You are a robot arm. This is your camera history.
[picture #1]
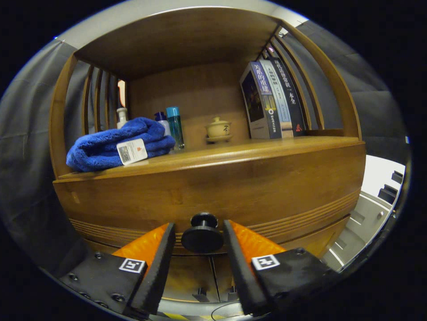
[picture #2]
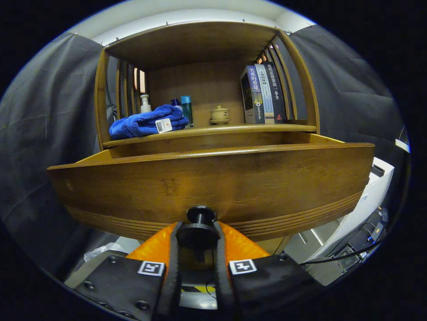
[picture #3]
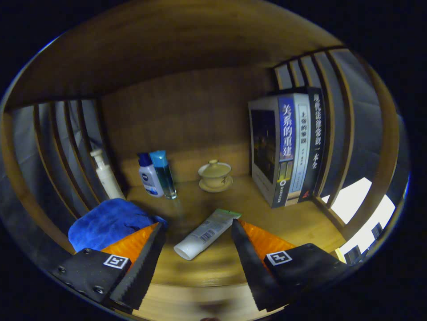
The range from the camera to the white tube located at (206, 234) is 8.4 in.
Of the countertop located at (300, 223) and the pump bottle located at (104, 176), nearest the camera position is the countertop.
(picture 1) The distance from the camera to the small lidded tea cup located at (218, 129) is 16.9 in.
